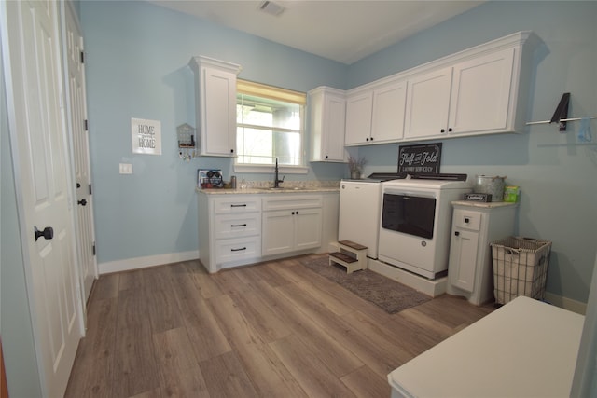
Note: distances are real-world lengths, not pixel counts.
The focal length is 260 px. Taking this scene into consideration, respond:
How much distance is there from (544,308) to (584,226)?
5.89ft

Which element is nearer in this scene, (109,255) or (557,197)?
(557,197)

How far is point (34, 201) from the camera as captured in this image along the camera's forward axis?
109cm

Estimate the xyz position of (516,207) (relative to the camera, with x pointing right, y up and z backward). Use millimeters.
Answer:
(2086, -80, -2500)

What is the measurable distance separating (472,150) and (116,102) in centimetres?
383

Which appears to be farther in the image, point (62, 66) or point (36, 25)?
point (62, 66)

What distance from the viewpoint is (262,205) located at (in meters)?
3.11

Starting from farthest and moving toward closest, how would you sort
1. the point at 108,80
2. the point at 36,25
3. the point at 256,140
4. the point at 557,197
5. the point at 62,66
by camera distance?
the point at 256,140, the point at 108,80, the point at 557,197, the point at 62,66, the point at 36,25

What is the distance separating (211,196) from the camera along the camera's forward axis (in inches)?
109

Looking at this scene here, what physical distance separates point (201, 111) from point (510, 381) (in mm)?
3171

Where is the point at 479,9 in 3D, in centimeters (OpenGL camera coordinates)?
(190, 198, -273)

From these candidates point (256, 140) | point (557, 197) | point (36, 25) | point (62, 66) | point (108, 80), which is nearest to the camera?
point (36, 25)

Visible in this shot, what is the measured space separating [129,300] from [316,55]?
13.0 feet

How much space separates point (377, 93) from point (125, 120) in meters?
3.04

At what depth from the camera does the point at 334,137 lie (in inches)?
156

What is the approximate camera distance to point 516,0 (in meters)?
2.47

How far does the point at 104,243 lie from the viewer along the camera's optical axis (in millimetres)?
2803

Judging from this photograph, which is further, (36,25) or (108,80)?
(108,80)

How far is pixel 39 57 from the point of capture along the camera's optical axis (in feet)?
4.05

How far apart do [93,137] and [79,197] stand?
81 cm

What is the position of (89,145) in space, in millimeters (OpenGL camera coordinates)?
(-2112, 536, -2633)

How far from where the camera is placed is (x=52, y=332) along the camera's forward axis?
121 centimetres

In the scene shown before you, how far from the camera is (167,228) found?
3123 mm
